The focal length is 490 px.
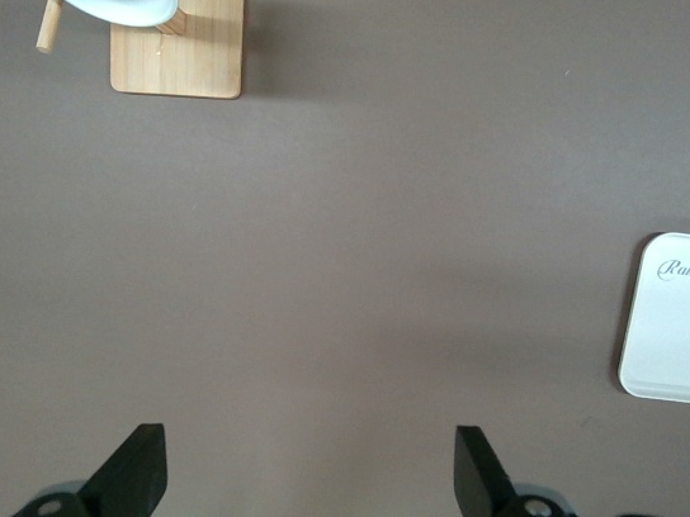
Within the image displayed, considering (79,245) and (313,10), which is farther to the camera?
(79,245)

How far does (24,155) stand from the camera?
62.9 cm

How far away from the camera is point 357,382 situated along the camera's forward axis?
0.66 metres

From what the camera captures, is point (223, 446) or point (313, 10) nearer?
point (313, 10)

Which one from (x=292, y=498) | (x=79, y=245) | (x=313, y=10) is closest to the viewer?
(x=313, y=10)

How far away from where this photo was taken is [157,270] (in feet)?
2.12

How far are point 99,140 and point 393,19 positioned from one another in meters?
0.40

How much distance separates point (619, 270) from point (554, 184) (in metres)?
0.14

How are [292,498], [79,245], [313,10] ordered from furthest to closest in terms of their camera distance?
[292,498]
[79,245]
[313,10]

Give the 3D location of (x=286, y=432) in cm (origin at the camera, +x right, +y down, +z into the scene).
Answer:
(-8.1, 24.1, 67.2)

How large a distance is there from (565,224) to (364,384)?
0.33 metres

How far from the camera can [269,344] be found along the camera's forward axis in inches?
25.83

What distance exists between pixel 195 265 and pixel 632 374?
0.60m

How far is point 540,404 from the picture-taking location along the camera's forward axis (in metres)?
0.66

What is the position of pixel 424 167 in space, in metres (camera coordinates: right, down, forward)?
(0.100, -0.114, 0.625)

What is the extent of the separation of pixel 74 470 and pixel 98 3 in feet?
2.02

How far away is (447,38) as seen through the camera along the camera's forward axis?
1.983ft

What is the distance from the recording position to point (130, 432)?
0.68 metres

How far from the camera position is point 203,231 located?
0.64 metres

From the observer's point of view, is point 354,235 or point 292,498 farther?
point 292,498

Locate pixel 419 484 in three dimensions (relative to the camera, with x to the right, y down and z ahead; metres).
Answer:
(0.103, 0.316, 0.679)

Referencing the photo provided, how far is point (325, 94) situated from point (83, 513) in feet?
1.89

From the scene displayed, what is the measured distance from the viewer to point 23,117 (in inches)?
24.54
